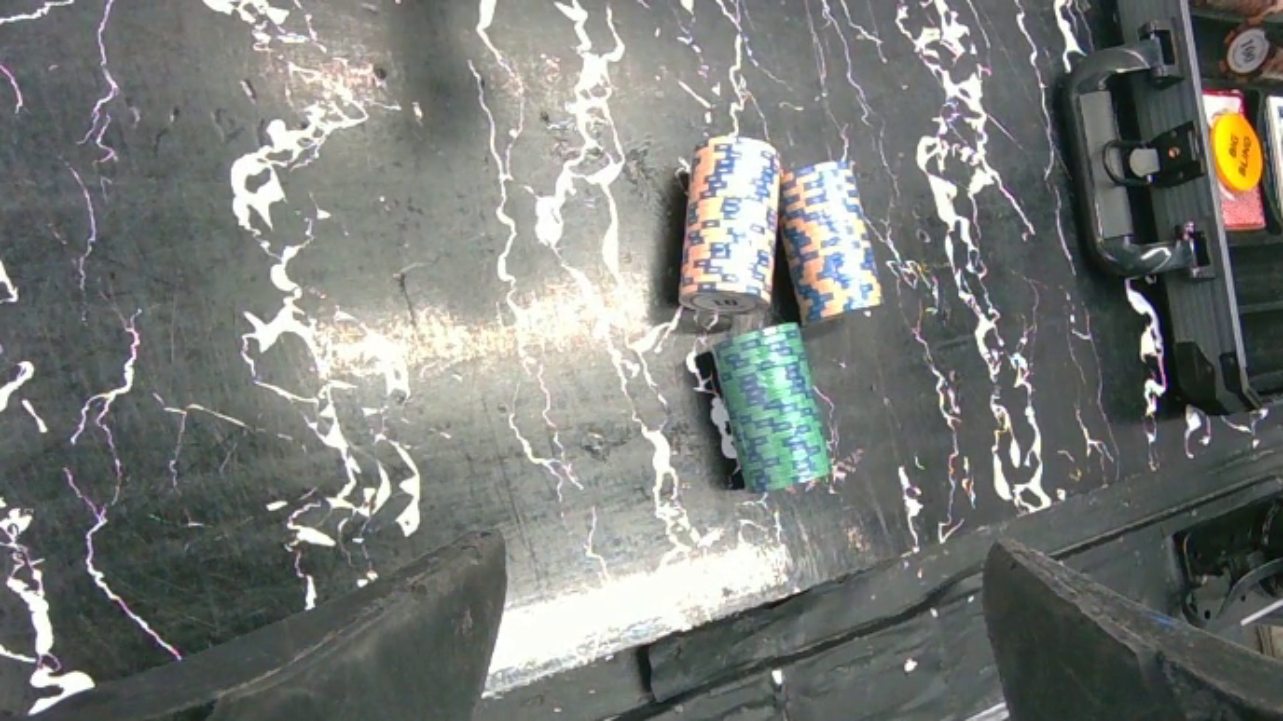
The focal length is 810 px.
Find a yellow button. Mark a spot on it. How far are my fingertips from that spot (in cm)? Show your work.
Where the fingertips would meet: at (740, 551), depth ≈ 14.9 cm
Yellow button: at (1237, 149), depth ≈ 49.8 cm
Forward = object depth − fingertip depth = 49.8 − 14.9 = 34.9 cm
Right of the fingertips ≈ 30.4 cm
Down from the fingertips ≈ -20.8 cm
Straight-line distance = √(forward² + right² + down²) = √(34.9² + 30.4² + (-20.8)²) = 50.7 cm
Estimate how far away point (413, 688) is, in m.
0.110
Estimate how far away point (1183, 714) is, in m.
0.081
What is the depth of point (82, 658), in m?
0.258
